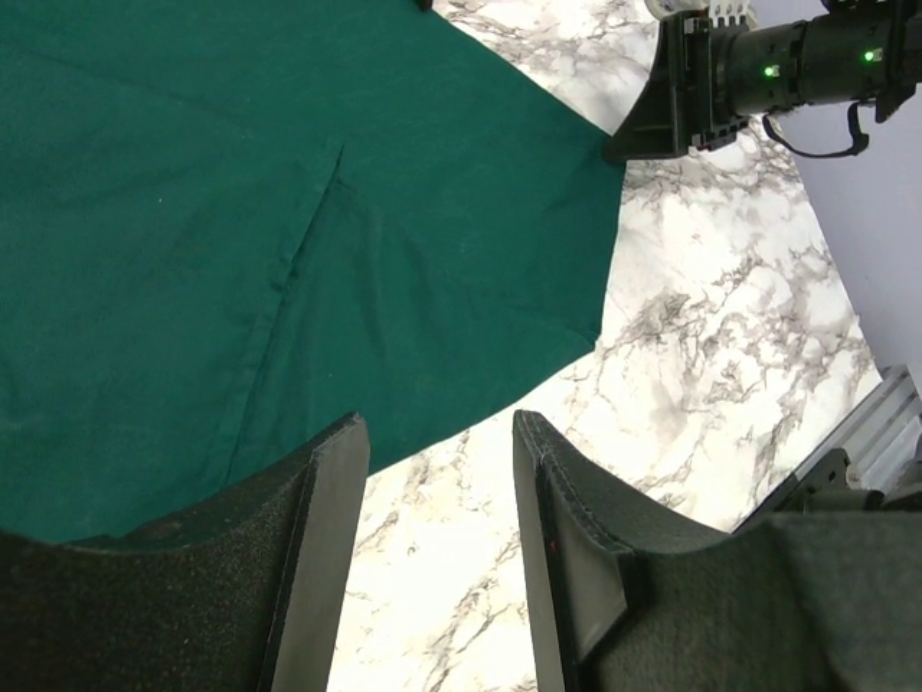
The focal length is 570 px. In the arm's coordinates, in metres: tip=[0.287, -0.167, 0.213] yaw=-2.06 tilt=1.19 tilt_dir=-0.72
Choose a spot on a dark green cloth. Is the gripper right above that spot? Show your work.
Dark green cloth: pixel (285, 216)
Spot straight below the gripper: (276, 467)
Gap right in the image ≈ -0.017 m
Gap up in the image ≈ 0.123 m
Image right, in the arm's axes = (cos(yaw), sin(yaw)) = (cos(-2.06), sin(-2.06)) = (-0.470, -0.883)
Image up, in the arm's axes = (-sin(yaw), cos(yaw)) = (0.883, -0.470)
Move = gap right × image right + gap up × image up = -0.017 × (-0.470, -0.883) + 0.123 × (0.883, -0.470) = (0.117, -0.043) m
Target = tip + move = (0.287, -0.167) + (0.117, -0.043) = (0.404, -0.210) m
Distance to move = √(0.117² + (-0.043)²) = 0.125 m
Lined up (within 0.02 m)? 0.125 ≥ 0.02, so no
